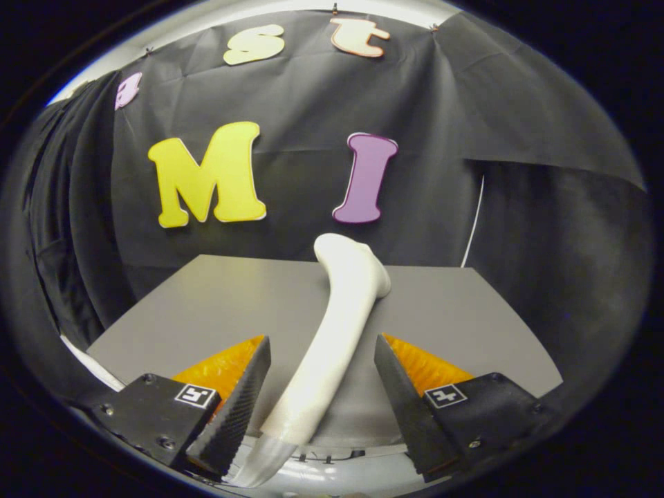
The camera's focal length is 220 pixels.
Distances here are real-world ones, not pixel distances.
Question: dist pixel <202, 172> to pixel <316, 154>?
Answer: roughly 311 millimeters

Question: Compare pixel <269, 301> with pixel <214, 172>: which one is closer to the camera?
Answer: It's pixel <269, 301>.

Question: pixel <408, 209> or pixel <316, 154> nearer to camera
Answer: That would be pixel <316, 154>.

